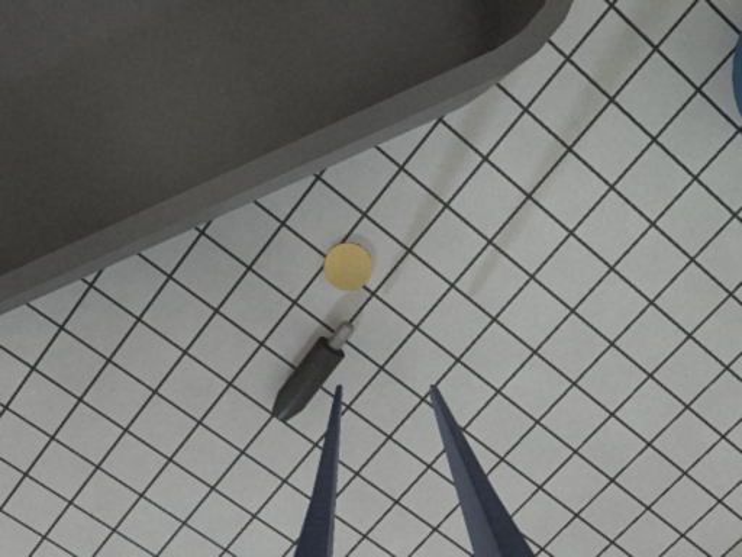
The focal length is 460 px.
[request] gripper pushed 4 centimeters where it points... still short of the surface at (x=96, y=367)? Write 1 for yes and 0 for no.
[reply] 0
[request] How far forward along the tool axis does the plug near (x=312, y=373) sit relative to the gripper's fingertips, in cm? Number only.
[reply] 0.7
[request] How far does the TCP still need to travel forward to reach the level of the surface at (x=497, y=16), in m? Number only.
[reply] 0.016
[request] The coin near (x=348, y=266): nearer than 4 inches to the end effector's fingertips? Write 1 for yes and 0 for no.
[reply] 1
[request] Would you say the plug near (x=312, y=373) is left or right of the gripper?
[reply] left
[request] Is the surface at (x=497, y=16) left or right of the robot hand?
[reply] right
